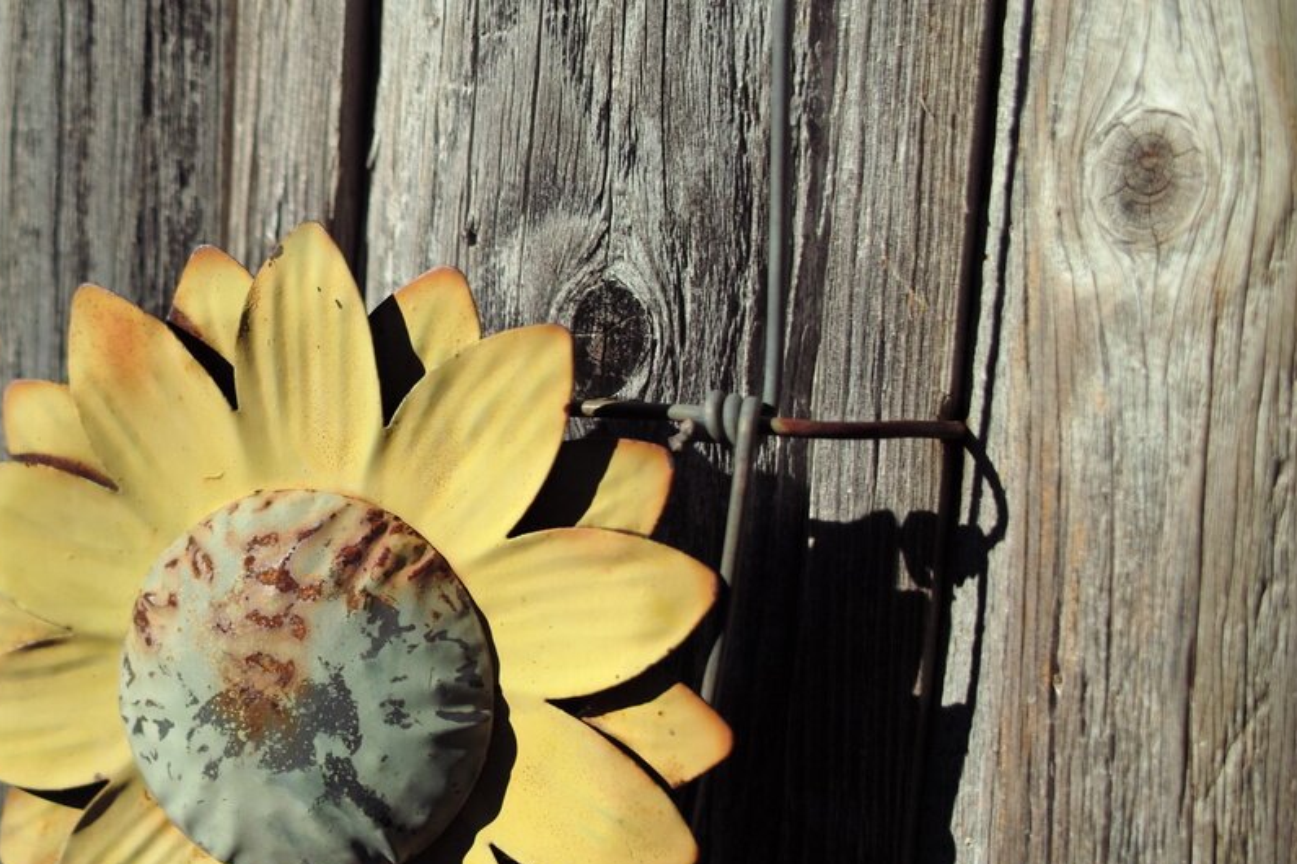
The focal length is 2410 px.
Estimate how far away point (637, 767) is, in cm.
37.3
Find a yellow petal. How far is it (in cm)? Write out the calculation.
Position in the image: (307, 369)
Edge pixels: (300, 224), (313, 484)
Apparent size = √((313 − 300)² + (484 − 224)²) = 260 px
Actual size ≈ 4.2 cm
Distance = focal length × actual size / apparent size = 2410 × 4.2 / 260 = 38.9 cm
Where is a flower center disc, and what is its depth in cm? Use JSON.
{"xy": [307, 688], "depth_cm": 38.2}
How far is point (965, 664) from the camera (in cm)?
39.9
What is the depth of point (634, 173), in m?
0.410
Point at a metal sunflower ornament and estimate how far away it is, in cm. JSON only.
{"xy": [326, 656], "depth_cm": 38.0}
